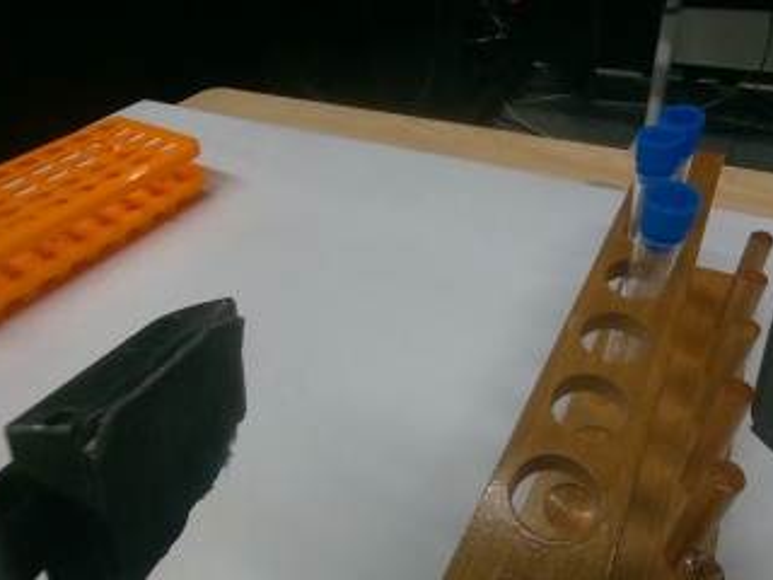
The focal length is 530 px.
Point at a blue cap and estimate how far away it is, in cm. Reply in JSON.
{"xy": [670, 209], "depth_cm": 15.6}
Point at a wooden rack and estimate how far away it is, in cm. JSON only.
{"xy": [617, 482], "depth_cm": 13.5}
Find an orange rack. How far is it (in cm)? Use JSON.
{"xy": [32, 218], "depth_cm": 34.9}
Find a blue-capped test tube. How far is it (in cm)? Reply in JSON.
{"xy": [684, 117], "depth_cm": 20.1}
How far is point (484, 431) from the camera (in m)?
0.25
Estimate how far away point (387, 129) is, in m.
0.55
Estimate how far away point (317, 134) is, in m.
0.51
